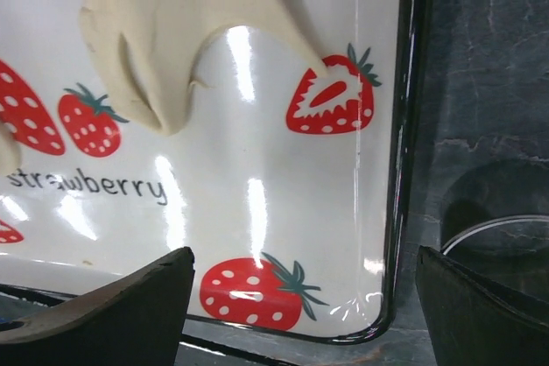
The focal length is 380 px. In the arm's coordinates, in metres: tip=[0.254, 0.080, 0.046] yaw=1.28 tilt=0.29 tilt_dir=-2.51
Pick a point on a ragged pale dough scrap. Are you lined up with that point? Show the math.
Ragged pale dough scrap: at (147, 35)
Spot straight below the gripper: (323, 196)
Error right in the picture ≈ -0.067 m
Error up in the picture ≈ 0.070 m
Picture right, in the arm's axes = (cos(yaw), sin(yaw)) = (cos(1.28), sin(1.28)) = (0.287, 0.958)
Picture up, in the arm's axes = (-sin(yaw), cos(yaw)) = (-0.958, 0.287)
Move = error right × picture right + error up × picture up = -0.067 × (0.287, 0.958) + 0.070 × (-0.958, 0.287) = (-0.086, -0.044) m
Target = tip + move = (0.254, 0.080) + (-0.086, -0.044) = (0.168, 0.036) m
Distance to move = √((-0.086)² + (-0.044)²) = 0.097 m
Lined up (within 0.02 m)? 0.097 ≥ 0.02, so no
